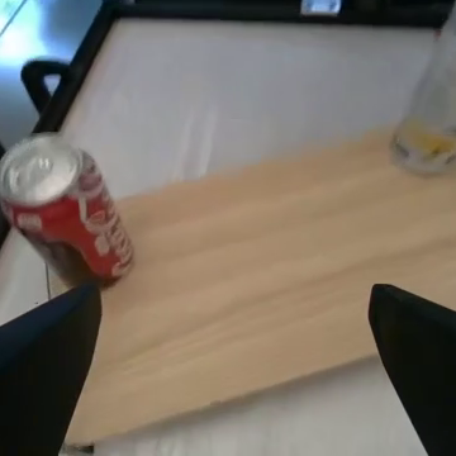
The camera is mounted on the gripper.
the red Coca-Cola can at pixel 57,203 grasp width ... 5.8 cm
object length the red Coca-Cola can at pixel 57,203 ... 11.6 cm
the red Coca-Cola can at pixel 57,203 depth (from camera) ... 23.9 cm
